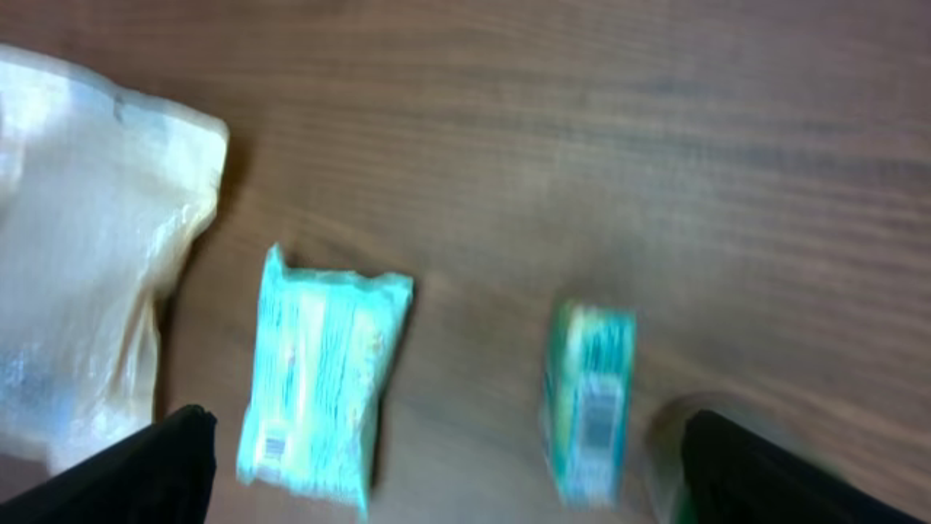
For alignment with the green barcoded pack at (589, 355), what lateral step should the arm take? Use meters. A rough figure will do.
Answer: About 0.05 meters to the right, I think.
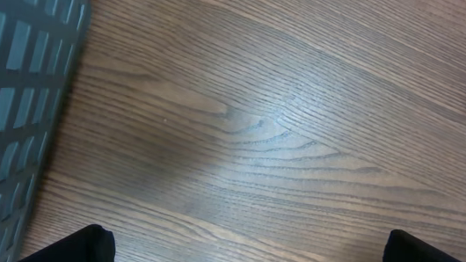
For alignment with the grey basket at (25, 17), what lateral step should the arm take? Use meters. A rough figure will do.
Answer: About 0.12 meters to the left, I think.
